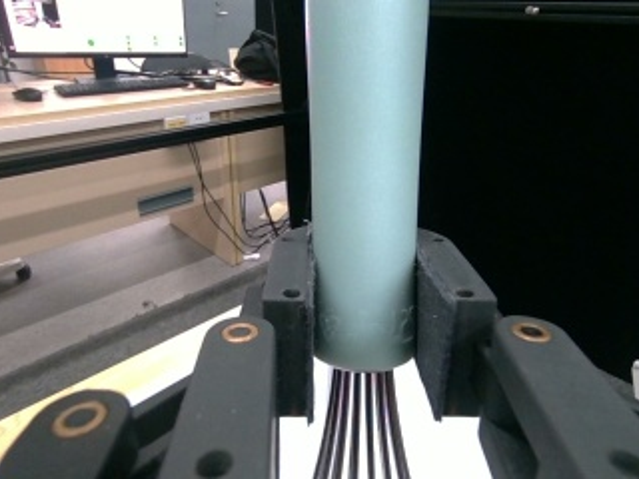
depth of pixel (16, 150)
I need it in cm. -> about 114.7 centimeters
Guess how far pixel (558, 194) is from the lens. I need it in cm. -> about 73.9 centimeters
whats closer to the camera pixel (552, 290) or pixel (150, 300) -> pixel (552, 290)
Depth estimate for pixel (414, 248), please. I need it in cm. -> about 9.5 centimeters
